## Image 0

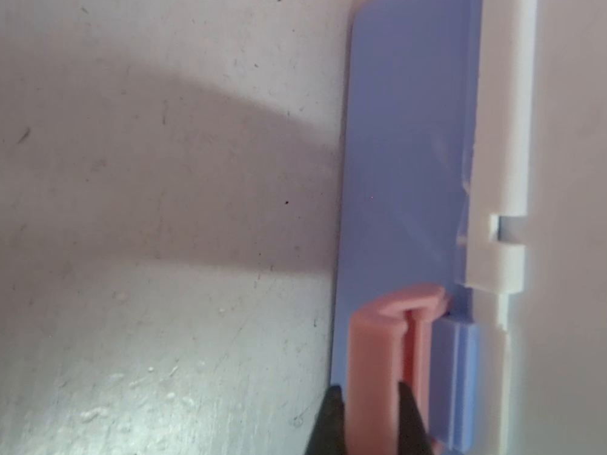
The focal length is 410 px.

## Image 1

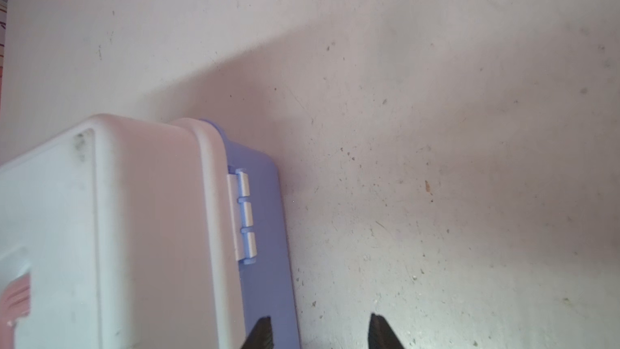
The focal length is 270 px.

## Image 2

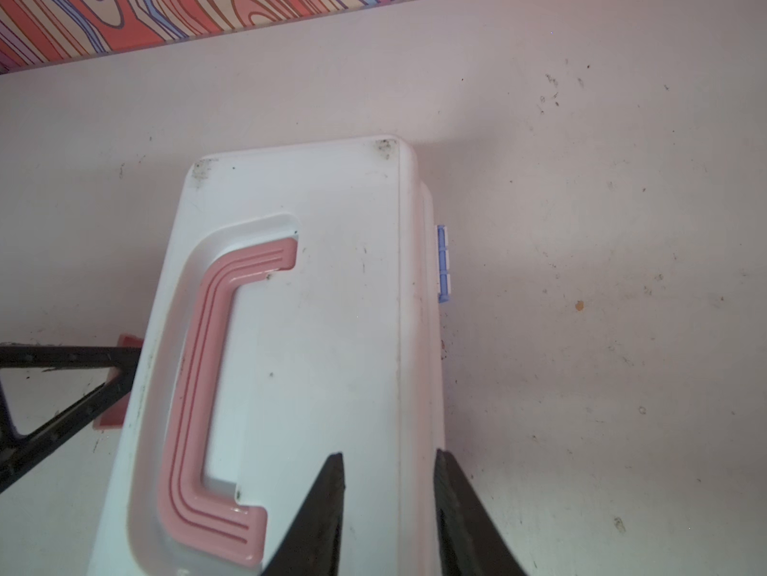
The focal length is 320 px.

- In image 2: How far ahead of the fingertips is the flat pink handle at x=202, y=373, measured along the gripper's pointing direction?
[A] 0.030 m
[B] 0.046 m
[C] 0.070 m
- C
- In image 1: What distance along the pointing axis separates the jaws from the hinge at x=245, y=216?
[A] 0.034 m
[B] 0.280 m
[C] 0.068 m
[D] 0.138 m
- C
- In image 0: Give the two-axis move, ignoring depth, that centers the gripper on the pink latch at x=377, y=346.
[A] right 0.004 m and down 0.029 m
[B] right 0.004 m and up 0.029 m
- B
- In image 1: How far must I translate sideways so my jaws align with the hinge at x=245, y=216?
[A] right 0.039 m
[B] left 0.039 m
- B
